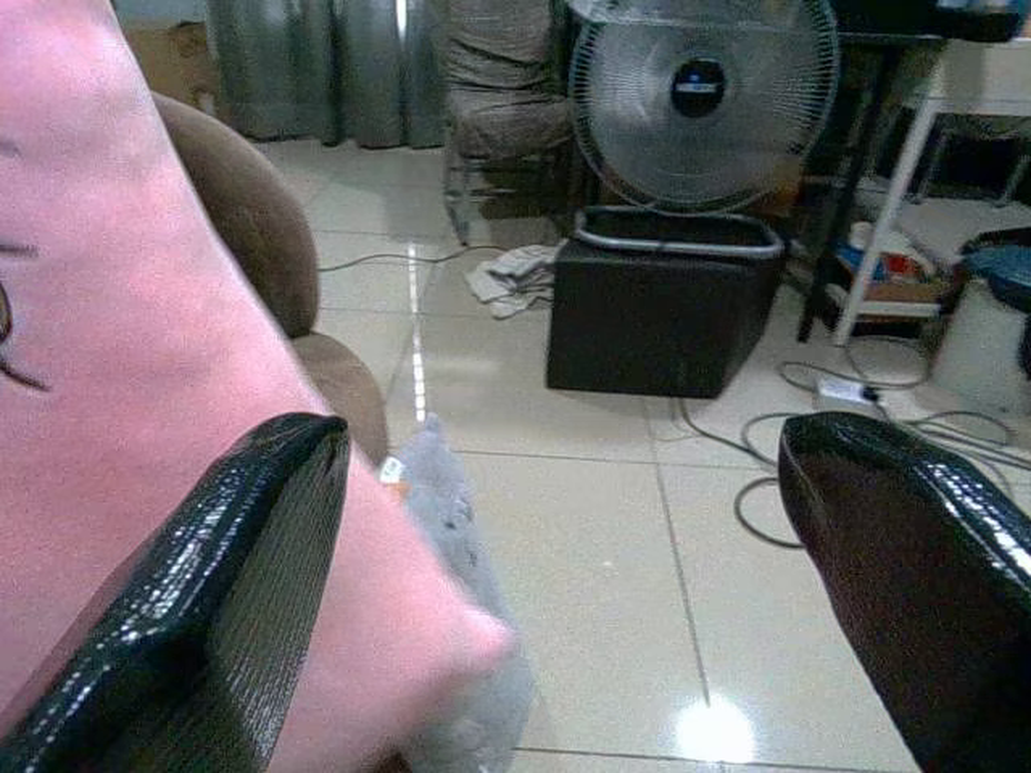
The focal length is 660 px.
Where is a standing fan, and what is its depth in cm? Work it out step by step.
Position in the image: (701, 97)
Opposite edges: (574, 107), (828, 107)
Size in pixels = 828 − 574 = 254 px
Physical size ≈ 43.2 cm
Depth = focal length × physical size / size in pixels = 660 × 43.2 / 254 = 112.3 cm
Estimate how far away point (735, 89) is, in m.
1.111
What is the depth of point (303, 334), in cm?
88.0
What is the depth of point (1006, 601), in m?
0.065
